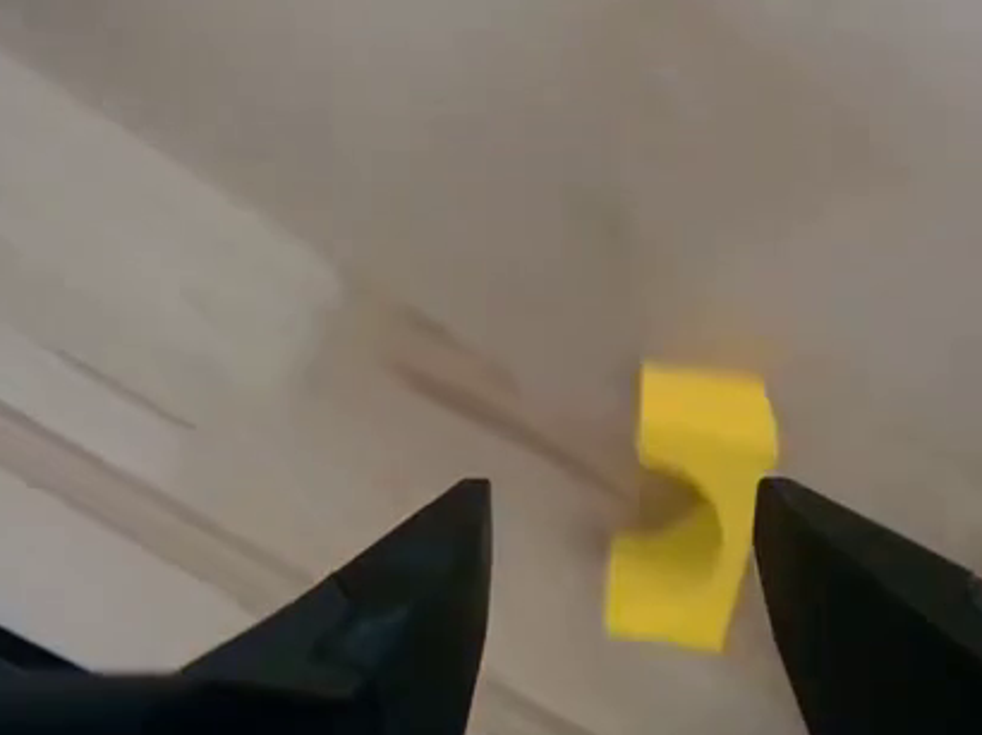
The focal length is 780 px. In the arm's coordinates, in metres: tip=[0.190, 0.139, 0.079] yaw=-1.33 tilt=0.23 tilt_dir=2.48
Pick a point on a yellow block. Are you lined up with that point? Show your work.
Yellow block: pixel (710, 420)
Going straight down, the gripper lands at: (669, 294)
Error right in the picture: about 0.011 m
Error up in the picture: about -0.020 m
Picture right, in the arm's axes = (cos(yaw), sin(yaw)) = (cos(-1.33), sin(-1.33)) = (0.238, -0.971)
Picture up, in the arm's axes = (-sin(yaw), cos(yaw)) = (0.971, 0.238)
Move = error right * picture right + error up * picture up = 0.011 * (0.238, -0.971) + (-0.020) * (0.971, 0.238) = (-0.017, -0.015) m
Goal = tip + move = (0.190, 0.139) + (-0.017, -0.015) = (0.173, 0.124) m
Distance to move = sqrt((-0.017)^2 + (-0.015)^2) = 0.023 m
Lined up (within 0.02 m)? 0.023 >= 0.02, so no
